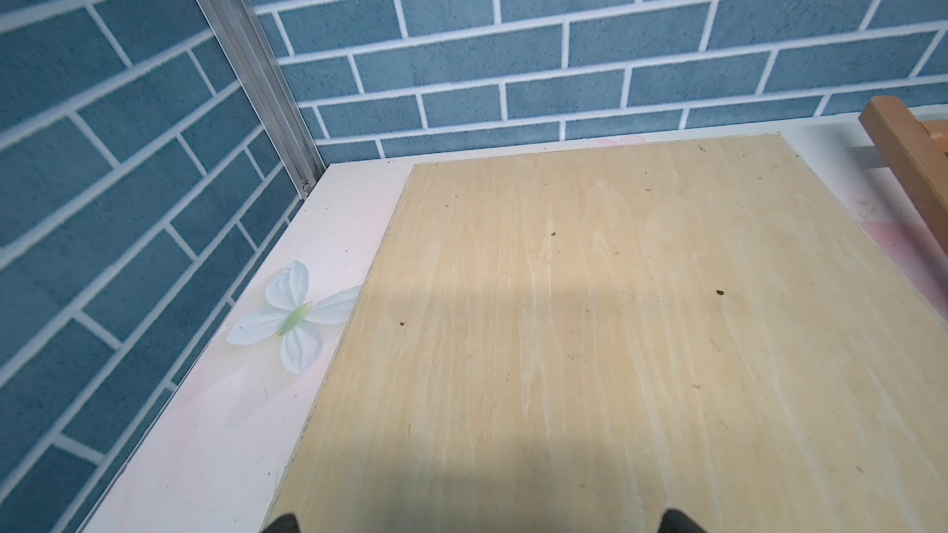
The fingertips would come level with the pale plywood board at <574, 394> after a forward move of 8 cm.
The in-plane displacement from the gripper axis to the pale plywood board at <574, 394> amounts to 5 cm right and 3 cm down.
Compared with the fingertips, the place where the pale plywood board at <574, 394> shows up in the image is higher.
